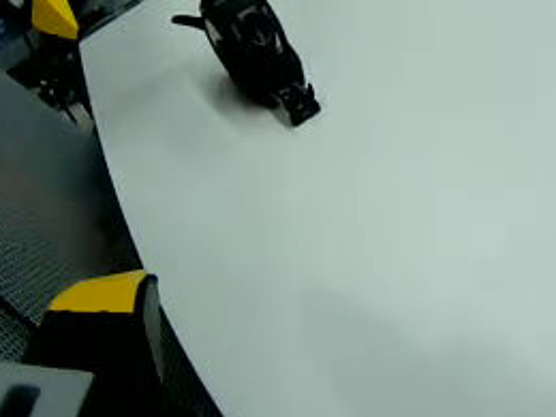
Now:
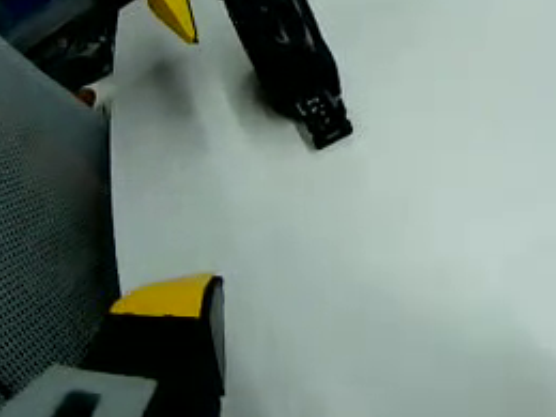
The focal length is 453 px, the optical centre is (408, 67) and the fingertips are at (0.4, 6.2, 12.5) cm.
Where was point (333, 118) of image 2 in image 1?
[304, 102]
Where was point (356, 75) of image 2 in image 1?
[314, 70]
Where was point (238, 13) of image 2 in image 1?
[216, 24]
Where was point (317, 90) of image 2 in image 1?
[287, 82]
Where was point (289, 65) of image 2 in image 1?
[264, 62]
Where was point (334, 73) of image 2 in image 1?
[299, 68]
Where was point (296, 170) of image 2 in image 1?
[276, 148]
